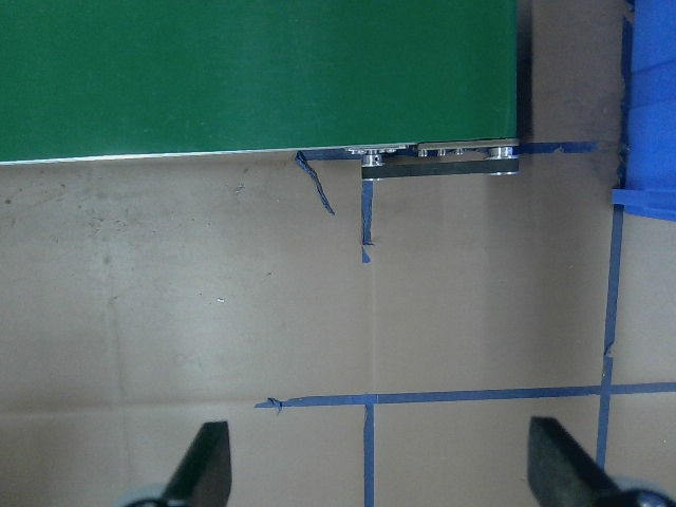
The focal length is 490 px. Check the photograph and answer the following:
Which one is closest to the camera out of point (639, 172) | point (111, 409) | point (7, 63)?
point (7, 63)

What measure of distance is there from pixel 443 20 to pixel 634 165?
0.220 meters

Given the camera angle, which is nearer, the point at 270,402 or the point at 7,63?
the point at 7,63

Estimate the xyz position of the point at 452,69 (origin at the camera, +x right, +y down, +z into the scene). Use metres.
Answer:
(0.085, -0.140, 0.373)

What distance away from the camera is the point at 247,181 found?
17.74 inches

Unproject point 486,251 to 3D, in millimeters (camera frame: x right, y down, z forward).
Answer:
(139, -2, 466)

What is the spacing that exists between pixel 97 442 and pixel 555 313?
469 mm

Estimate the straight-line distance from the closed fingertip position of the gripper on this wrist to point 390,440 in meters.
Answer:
0.361

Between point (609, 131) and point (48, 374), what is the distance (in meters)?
0.580

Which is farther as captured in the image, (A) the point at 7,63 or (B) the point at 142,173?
(B) the point at 142,173

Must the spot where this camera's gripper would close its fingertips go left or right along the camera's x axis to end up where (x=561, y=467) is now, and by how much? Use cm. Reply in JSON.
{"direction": "right", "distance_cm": 4.4}

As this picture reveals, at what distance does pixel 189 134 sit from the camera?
1.229 feet

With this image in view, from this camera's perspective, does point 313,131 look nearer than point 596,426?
Yes

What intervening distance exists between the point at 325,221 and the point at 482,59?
189 millimetres

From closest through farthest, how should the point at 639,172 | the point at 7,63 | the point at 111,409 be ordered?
1. the point at 7,63
2. the point at 639,172
3. the point at 111,409

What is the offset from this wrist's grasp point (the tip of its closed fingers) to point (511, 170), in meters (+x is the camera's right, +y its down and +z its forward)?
(0.121, -0.122, 0.221)

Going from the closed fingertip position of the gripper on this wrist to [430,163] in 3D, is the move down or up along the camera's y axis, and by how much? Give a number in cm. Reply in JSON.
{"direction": "up", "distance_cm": 13.0}

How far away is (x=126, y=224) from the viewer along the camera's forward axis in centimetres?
45.4

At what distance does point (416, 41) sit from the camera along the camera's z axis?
0.369m

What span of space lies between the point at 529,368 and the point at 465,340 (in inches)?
2.81

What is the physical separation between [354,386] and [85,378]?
262 millimetres

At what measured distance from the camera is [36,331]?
1.537 ft

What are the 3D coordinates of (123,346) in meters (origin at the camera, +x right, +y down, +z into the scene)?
(-0.209, 0.090, 0.473)

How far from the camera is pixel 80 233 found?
0.455 m

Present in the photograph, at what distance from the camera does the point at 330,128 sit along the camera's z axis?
37.6 centimetres

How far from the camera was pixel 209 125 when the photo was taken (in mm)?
374

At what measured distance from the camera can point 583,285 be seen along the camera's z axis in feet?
1.555
